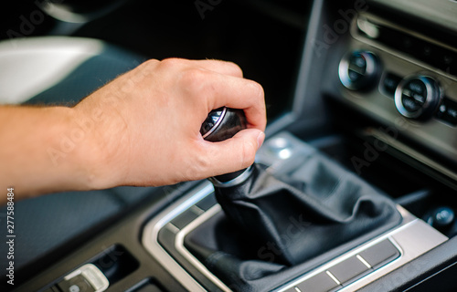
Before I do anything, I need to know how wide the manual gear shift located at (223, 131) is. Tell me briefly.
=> Probably around 43 millimetres.
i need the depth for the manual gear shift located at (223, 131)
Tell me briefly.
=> Roughly 648 millimetres.
